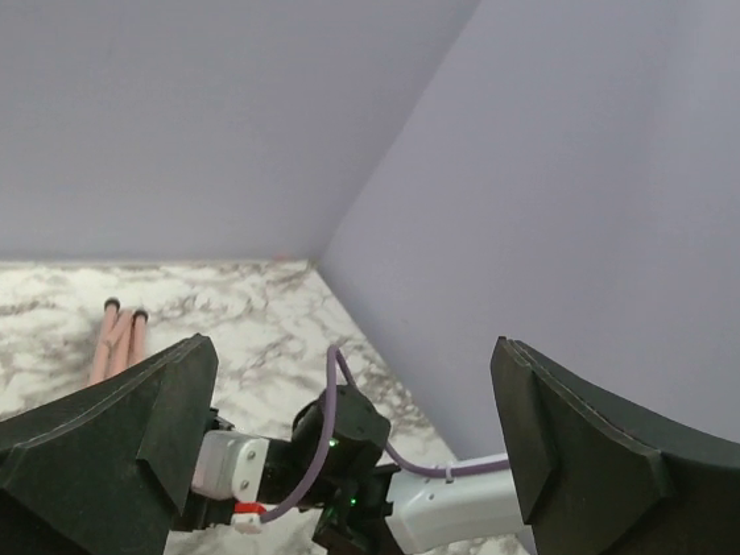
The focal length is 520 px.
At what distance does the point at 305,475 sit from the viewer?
15.56 inches

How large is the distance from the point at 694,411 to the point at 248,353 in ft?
2.168

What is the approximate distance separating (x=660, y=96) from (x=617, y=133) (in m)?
0.071

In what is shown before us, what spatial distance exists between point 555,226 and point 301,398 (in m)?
0.490

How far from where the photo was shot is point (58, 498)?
0.076 m

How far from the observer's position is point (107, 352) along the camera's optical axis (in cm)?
63.4

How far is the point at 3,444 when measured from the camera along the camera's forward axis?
0.238ft

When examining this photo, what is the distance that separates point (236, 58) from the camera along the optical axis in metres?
0.711

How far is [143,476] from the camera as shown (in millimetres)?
103

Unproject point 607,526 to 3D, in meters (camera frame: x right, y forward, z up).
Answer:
(0.036, 0.077, -0.038)

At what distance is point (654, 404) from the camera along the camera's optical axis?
73.3 cm

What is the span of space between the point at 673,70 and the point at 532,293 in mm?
376

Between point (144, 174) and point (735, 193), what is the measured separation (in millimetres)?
814

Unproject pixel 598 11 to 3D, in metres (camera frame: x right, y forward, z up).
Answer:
(0.343, 0.773, 0.401)

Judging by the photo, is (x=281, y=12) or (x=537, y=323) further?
(x=537, y=323)

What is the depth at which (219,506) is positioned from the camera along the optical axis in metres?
0.347

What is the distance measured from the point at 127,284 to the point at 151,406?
776 millimetres

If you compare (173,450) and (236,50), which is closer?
(173,450)

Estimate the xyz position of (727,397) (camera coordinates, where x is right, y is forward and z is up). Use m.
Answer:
(0.478, 0.676, -0.161)

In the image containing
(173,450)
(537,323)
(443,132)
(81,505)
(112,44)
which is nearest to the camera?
(81,505)

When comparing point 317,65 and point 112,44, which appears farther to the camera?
point 317,65

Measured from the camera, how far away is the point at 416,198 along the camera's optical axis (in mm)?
996

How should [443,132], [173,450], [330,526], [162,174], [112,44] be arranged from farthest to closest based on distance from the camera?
[443,132] → [162,174] → [112,44] → [330,526] → [173,450]
